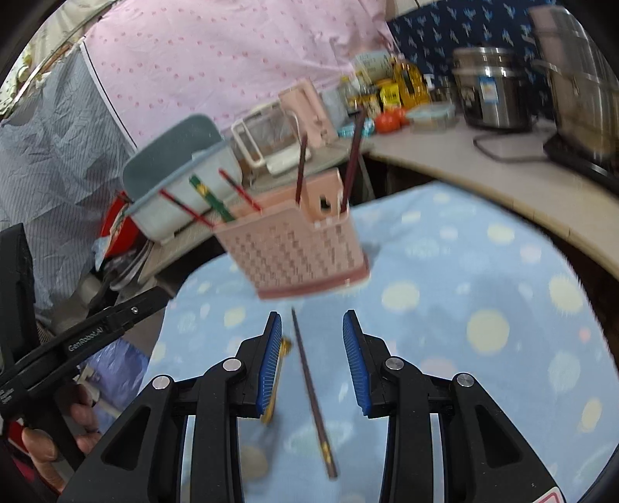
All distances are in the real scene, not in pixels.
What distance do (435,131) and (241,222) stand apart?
0.652 metres

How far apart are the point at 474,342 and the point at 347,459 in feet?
0.569

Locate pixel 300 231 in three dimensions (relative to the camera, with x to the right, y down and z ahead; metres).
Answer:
(-0.014, -0.036, 0.292)

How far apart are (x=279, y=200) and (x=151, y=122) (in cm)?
78.8

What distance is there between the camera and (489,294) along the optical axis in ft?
0.750

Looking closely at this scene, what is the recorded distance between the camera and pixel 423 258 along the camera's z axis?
31.7 cm

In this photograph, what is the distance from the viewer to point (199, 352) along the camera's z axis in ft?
1.141

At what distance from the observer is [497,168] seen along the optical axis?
349mm

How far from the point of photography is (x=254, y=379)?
2.85 inches

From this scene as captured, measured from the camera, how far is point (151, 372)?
1.138 feet

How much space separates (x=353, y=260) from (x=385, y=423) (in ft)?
0.685

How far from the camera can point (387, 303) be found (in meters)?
0.287

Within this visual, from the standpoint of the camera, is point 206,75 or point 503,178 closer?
point 503,178

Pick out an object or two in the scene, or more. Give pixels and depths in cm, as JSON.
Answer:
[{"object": "loose chopstick", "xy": [312, 391], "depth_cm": 23.8}]

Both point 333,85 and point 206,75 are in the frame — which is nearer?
point 206,75

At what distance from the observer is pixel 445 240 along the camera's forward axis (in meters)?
0.324

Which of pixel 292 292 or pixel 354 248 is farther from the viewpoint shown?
pixel 292 292

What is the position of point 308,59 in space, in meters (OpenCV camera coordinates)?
(-0.011, -0.837, 0.739)
